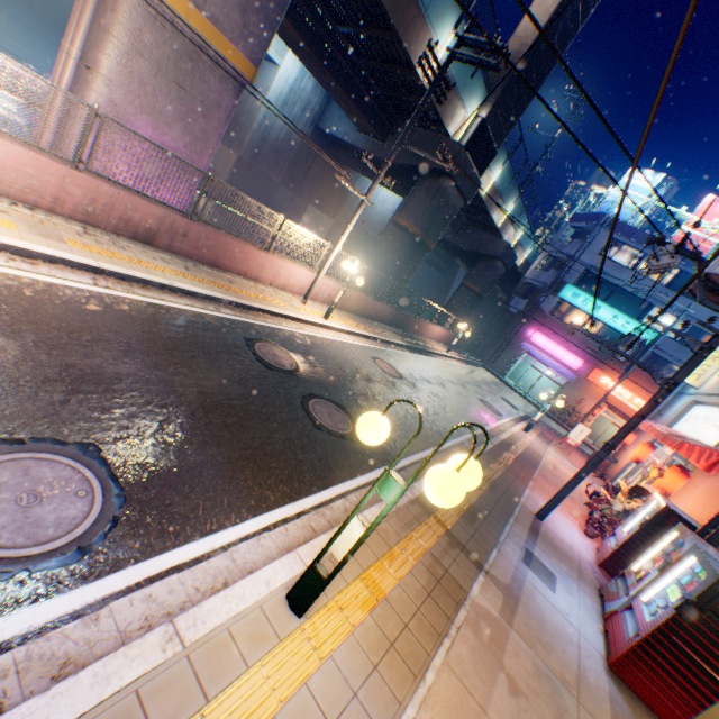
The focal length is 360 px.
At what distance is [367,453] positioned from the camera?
23.0ft

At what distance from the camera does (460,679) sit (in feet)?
12.1

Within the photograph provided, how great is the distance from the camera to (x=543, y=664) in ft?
15.0

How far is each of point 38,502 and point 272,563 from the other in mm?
2083

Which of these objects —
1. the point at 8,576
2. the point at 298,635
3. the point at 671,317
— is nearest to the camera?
the point at 8,576

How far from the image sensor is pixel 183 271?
8.91 m

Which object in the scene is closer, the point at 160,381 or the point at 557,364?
the point at 160,381

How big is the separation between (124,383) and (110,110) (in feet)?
23.9

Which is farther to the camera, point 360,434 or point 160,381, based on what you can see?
point 160,381

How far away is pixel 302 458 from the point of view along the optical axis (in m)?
5.66

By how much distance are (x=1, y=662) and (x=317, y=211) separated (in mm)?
27107

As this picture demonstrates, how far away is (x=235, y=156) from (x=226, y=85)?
1218cm

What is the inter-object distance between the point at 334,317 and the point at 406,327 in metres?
8.48

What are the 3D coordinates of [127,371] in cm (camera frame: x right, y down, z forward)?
(-324, 16, 502)

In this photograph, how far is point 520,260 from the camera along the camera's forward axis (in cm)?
3547

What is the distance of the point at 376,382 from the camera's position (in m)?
11.1

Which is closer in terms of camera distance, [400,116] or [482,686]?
[482,686]

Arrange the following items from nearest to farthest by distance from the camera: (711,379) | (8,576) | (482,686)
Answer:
(8,576) → (482,686) → (711,379)

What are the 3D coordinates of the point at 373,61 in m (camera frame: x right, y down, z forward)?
(0.59, -12.59, 15.18)

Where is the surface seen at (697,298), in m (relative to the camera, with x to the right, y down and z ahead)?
(7.04, -1.28, 7.49)

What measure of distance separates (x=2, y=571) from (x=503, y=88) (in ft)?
73.5

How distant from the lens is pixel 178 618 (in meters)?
2.72

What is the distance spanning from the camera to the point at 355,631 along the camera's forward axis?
11.4 ft
